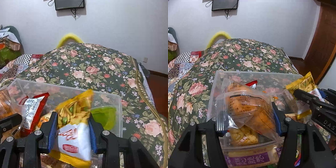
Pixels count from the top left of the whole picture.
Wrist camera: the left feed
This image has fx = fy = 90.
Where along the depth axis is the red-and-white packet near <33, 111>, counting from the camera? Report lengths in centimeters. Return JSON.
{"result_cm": 17.1}
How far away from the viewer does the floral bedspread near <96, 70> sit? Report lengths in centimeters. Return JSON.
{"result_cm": 47.9}
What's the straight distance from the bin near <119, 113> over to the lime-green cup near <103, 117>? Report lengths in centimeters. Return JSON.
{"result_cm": 2.8}
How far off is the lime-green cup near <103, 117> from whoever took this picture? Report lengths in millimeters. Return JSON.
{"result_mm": 144}
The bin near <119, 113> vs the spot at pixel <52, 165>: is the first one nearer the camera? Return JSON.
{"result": false}
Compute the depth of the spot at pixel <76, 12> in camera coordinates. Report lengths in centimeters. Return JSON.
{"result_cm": 106.3}
